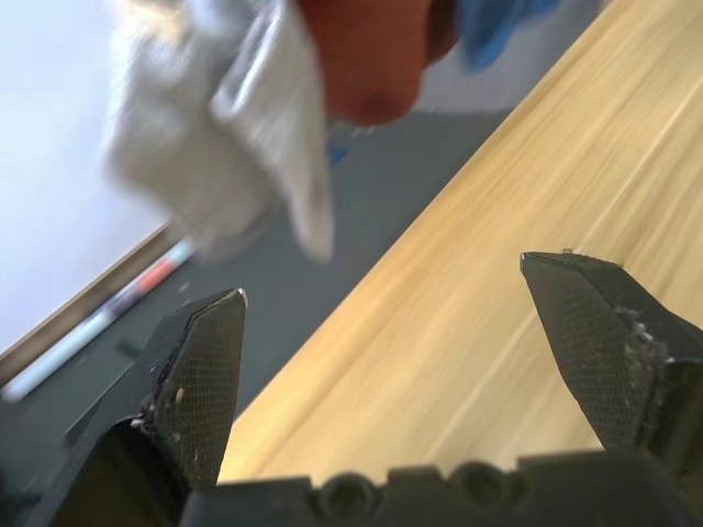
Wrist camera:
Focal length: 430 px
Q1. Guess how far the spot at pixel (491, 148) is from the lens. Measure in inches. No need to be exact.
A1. 14 inches.

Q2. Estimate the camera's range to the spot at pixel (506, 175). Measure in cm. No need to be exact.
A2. Roughly 33 centimeters.

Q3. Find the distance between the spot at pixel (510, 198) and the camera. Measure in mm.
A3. 319 millimeters, roughly.

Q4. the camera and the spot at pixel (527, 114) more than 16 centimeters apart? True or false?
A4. true

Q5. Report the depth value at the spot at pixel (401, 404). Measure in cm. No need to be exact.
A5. Close to 25 centimeters.

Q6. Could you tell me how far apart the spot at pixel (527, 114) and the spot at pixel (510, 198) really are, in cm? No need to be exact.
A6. Estimated: 9 centimeters.

